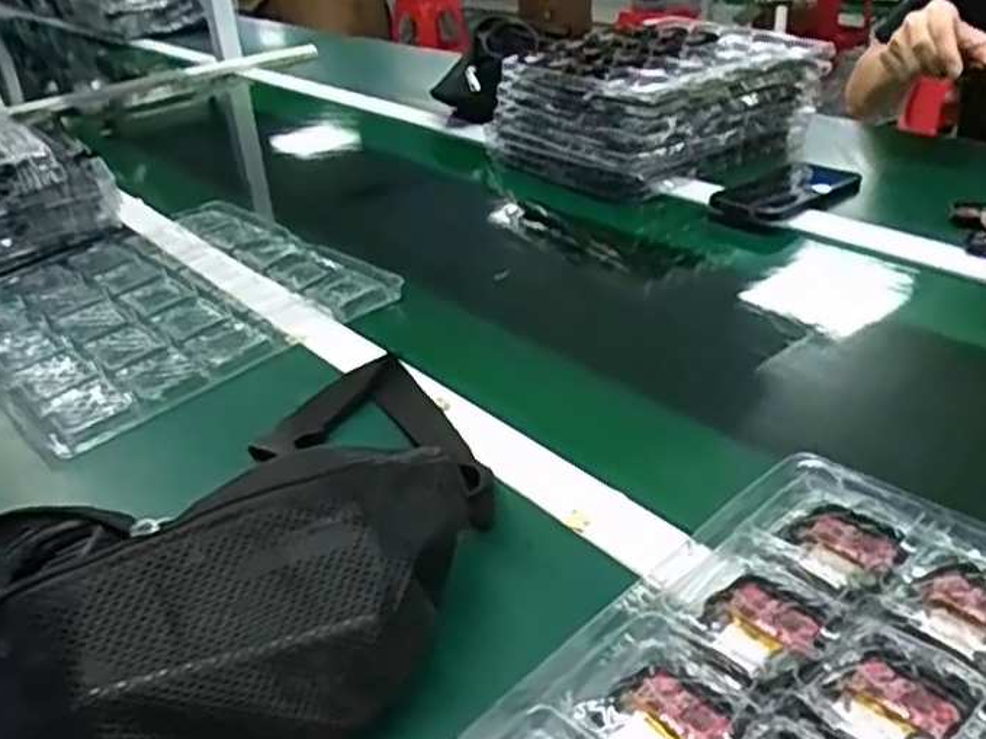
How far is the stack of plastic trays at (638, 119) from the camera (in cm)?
107.2
